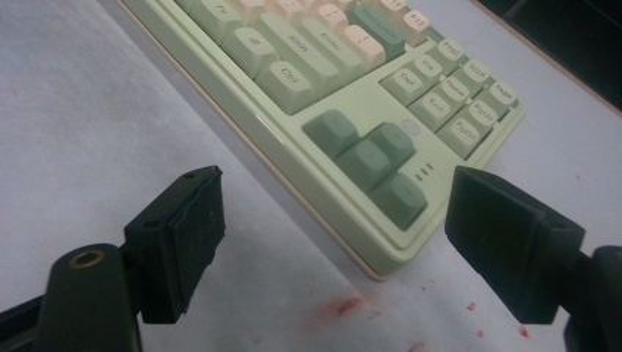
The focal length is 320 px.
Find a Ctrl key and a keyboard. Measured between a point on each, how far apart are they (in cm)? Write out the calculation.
Ctrl key: pixel (282, 81), depth: about 13.3 cm
Keyboard: pixel (364, 104), depth: about 15.0 cm
Gap in the image plane: about 3.8 cm
Depth gap = 15.0 - 13.3 = 1.7 cm
Straight-line distance = sqrt(gap in the image plane^2 + depth gap^2) = sqrt(3.8^2 + 1.7^2) = 4.2 cm
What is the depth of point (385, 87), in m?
0.16
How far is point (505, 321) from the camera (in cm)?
14.2
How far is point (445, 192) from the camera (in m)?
0.14
